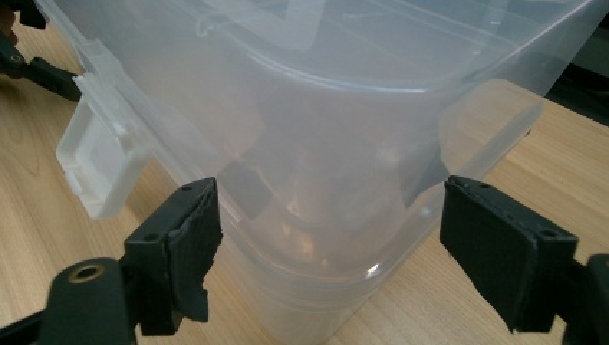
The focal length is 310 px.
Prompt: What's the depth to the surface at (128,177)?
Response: 18.1 cm from the camera.

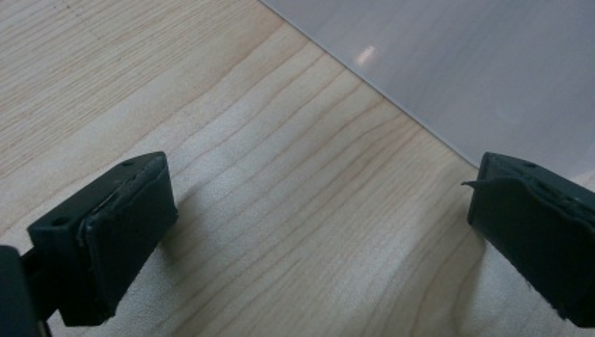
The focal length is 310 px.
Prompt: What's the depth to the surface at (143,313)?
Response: 8.5 cm from the camera.

